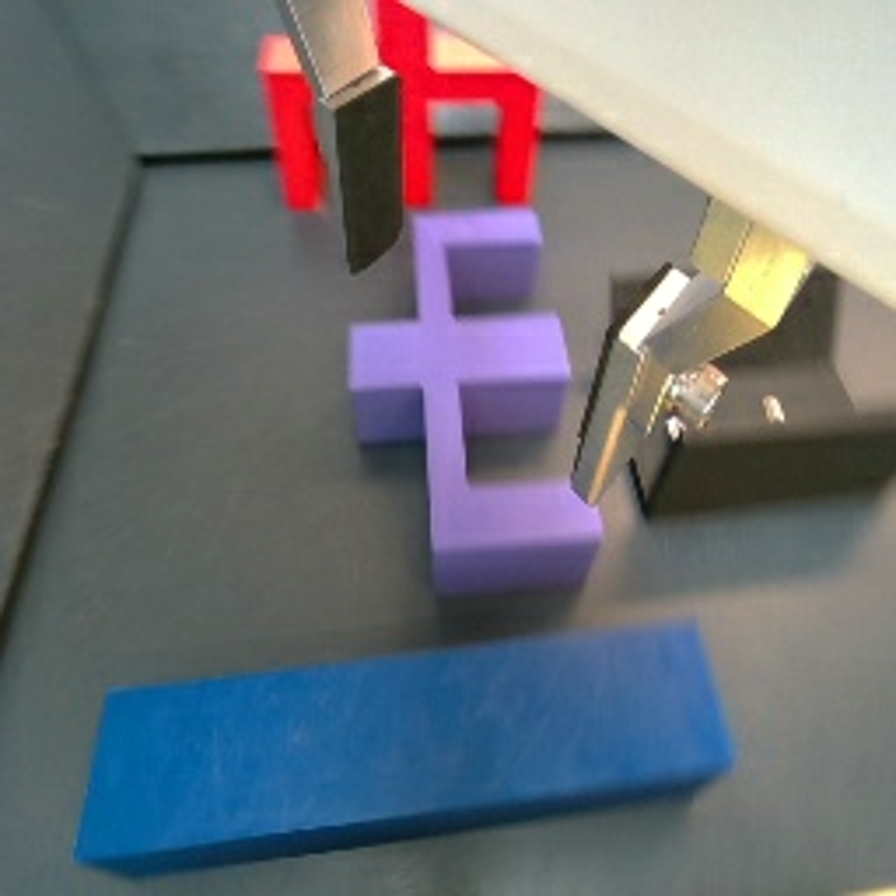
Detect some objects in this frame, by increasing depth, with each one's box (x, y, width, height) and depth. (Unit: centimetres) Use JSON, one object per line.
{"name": "blue rectangular block", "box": [74, 623, 658, 249], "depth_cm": 17.0}
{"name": "purple plastic block", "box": [350, 210, 252, 385], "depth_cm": 24.6}
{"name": "red plastic block", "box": [259, 35, 67, 175], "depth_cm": 33.2}

